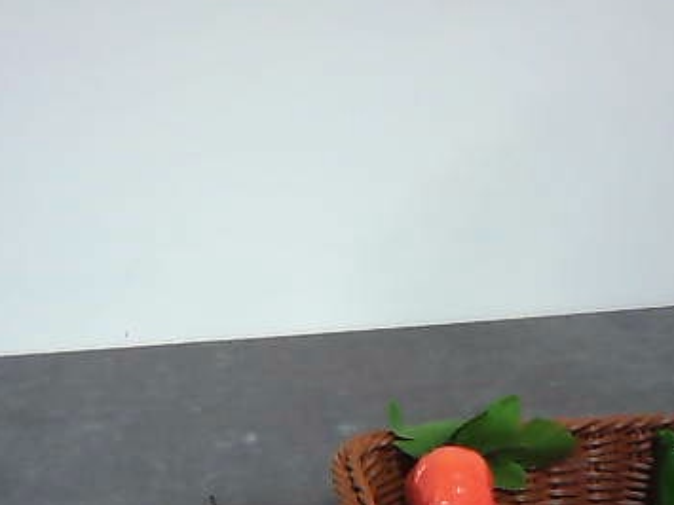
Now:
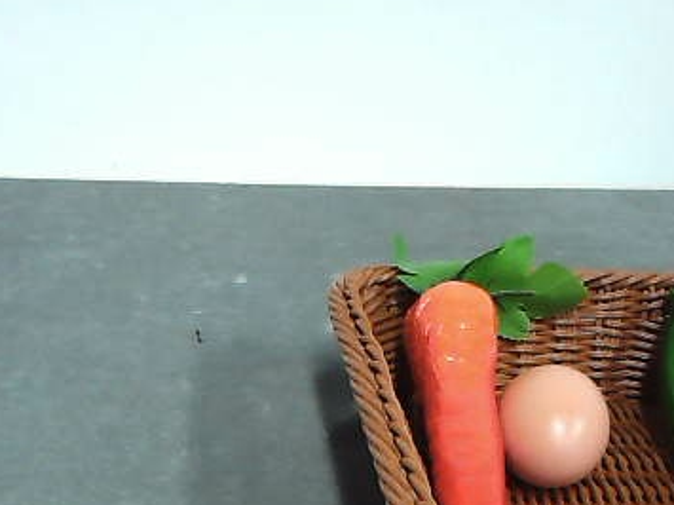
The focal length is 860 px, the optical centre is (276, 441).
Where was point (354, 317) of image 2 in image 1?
[355, 490]
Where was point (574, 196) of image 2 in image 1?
[563, 323]
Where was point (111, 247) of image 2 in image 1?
[127, 417]
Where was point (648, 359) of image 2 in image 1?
[644, 498]
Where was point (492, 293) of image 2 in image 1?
[486, 452]
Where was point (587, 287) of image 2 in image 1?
[576, 436]
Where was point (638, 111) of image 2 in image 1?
[615, 240]
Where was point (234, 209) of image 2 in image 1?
[241, 366]
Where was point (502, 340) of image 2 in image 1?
[501, 492]
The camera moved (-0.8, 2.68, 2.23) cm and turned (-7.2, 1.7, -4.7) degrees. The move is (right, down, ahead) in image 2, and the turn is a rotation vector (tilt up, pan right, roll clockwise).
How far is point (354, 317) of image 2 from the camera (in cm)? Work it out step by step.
Match in image 1: (355, 490)
Lens distortion: small
Corrected for the turn = (355, 490) rotated by (7.2, -1.7, 4.7) degrees = (330, 387)
Shift in y = 387 - 317 = 70 px
Pixels from centre = 387 - 441 = -54 px
Depth = (focal length × move down - pixels from centre × move ahead) / shift = (860 × 2.68 - (-54) × 2.23) / 70 = (2304.8 - (-120.42)) / 70 = 2425.22 / 70 = 34.6 cm
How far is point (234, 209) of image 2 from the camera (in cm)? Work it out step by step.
Match in image 1: (241, 366)
Lens distortion: small
Corrected for the turn = (241, 366) rotated by (7.2, -1.7, 4.7) degrees = (225, 251)
Shift in y = 251 - 209 = 42 px
Pixels from centre = 251 - 441 = -190 px
Depth = (focal length × move down - pixels from centre × move ahead) / shift = (860 × 2.68 - (-190) × 2.23) / 42 = (2304.8 - (-423.7)) / 42 = 2728.5 / 42 = 65.0 cm
